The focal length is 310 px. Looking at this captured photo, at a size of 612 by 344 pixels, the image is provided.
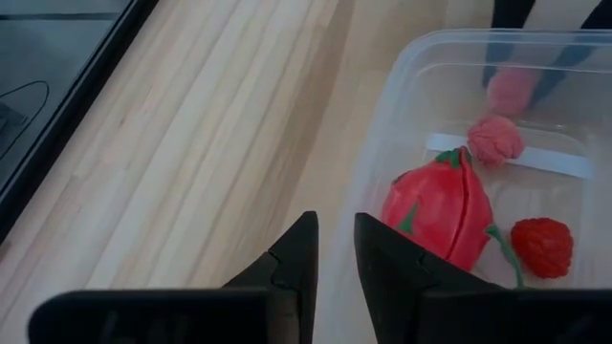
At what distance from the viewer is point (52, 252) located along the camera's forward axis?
26.5 cm

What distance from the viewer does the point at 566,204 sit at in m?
0.16

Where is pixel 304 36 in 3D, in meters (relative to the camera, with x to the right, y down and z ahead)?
(-0.003, -0.126, 0.282)

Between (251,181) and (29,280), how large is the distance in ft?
0.70

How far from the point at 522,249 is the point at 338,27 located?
224mm

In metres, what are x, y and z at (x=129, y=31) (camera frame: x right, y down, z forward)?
(-0.215, -0.173, 0.369)

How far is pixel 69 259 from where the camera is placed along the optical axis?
0.840ft

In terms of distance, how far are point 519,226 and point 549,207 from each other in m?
0.03

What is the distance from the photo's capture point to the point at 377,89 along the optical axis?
23.3 centimetres

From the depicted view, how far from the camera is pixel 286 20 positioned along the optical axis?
11.82 inches

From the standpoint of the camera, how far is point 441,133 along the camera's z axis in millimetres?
202

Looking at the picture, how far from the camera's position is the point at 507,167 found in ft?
0.59

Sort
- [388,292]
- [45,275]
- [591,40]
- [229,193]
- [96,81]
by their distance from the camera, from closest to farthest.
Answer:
[388,292]
[591,40]
[229,193]
[45,275]
[96,81]

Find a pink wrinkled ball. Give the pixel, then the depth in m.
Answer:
(493, 140), 0.167 m

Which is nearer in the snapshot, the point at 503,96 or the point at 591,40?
the point at 591,40

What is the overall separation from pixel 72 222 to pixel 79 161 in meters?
0.07

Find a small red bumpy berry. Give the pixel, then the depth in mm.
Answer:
(541, 246), 139 mm

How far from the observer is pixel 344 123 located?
22.9 cm

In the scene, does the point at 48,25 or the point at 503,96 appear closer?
the point at 503,96
